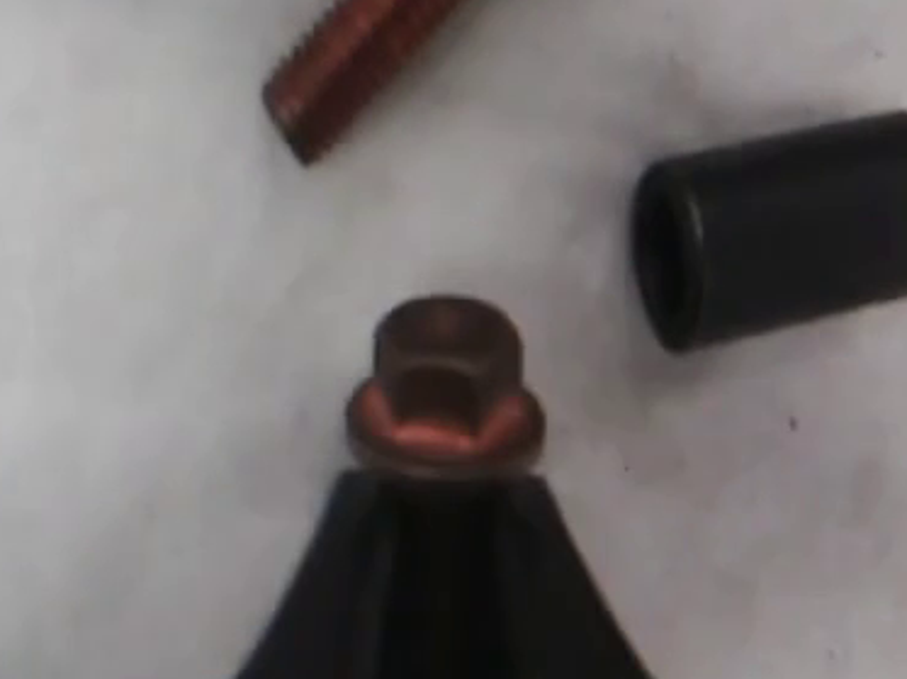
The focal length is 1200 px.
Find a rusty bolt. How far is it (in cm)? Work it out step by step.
Position in the image: (443, 412)
Edge pixels: (446, 298), (446, 478)
Apparent span = 478 - 298 = 180 px
Actual span ≈ 1.6 cm
Depth = focal length · actual span / apparent span = 1200 · 1.6 / 180 = 10.7 cm
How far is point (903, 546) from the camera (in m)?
0.147
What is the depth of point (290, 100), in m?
0.111
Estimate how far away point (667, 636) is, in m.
0.141
